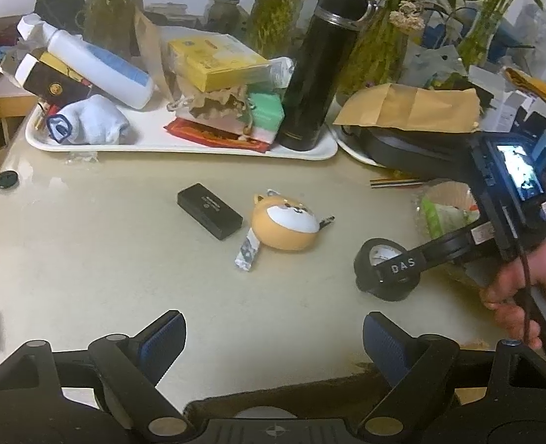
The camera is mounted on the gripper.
What's the distance from my viewpoint to the spot at pixel [88, 270]?
Answer: Roughly 28.8 centimetres.
Tell me the distance between the camera and the spot at pixel [472, 27].
Answer: Roughly 62.3 centimetres.
Give the depth of the spot at pixel [312, 23] relative to the camera.
Answer: Roughly 40.0 centimetres.
